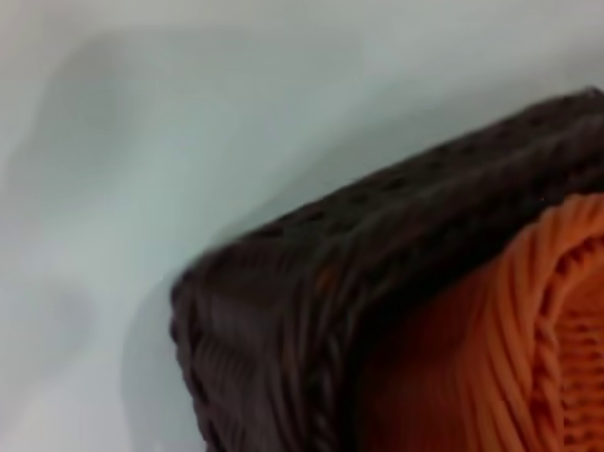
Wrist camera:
The difference in camera distance, the point at (x=391, y=74) minus the point at (x=74, y=402), is 0.043 m.
The distance from the point at (x=64, y=426) to the point at (x=391, y=74) is 0.161 m.
Measured from the camera, the point at (x=62, y=179) is 0.221 m away.
The distance of the point at (x=62, y=179) from the point at (x=159, y=137) is about 0.033 m.
The vector from the point at (x=74, y=402) to the point at (x=9, y=61) has a length of 0.101 m.
The camera's distance to the point at (x=159, y=137) comes out to 0.236 m.
From where the picture was taken, the point at (x=64, y=426) is about 0.229 m away.
